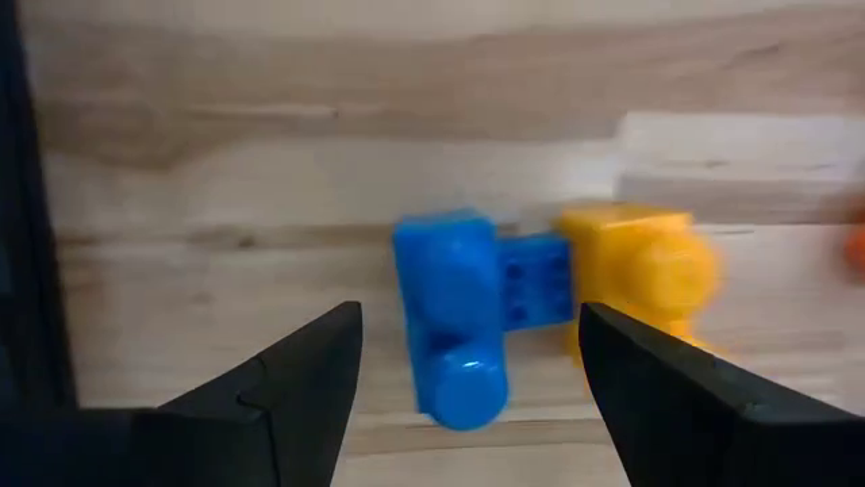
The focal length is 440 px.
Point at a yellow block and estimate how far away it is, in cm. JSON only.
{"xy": [635, 276], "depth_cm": 13.0}
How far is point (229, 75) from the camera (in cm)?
16.1
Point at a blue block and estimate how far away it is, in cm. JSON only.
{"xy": [453, 318], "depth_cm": 12.8}
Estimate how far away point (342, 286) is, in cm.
17.9
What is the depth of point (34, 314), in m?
0.168
